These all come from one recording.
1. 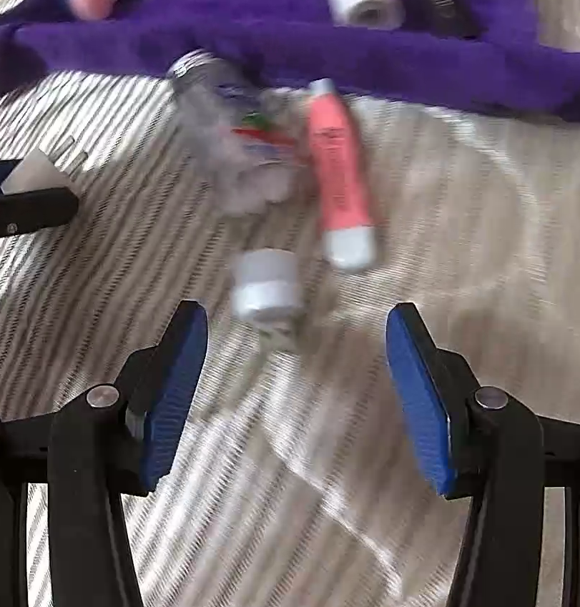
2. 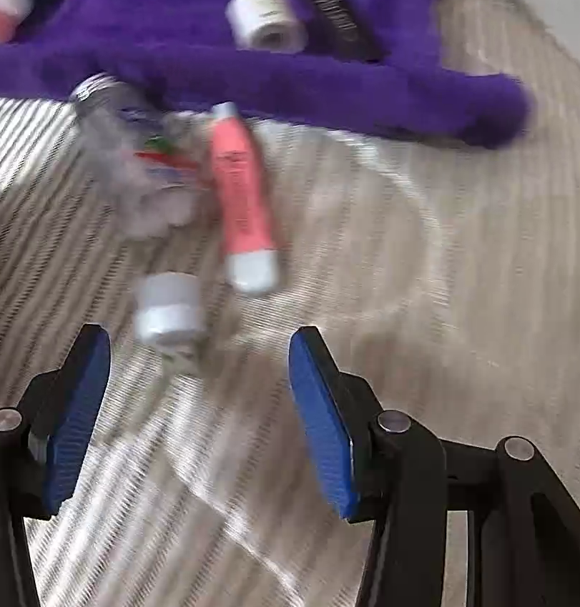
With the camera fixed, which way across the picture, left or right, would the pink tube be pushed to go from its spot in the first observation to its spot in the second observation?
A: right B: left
B
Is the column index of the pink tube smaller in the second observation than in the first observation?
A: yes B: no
A
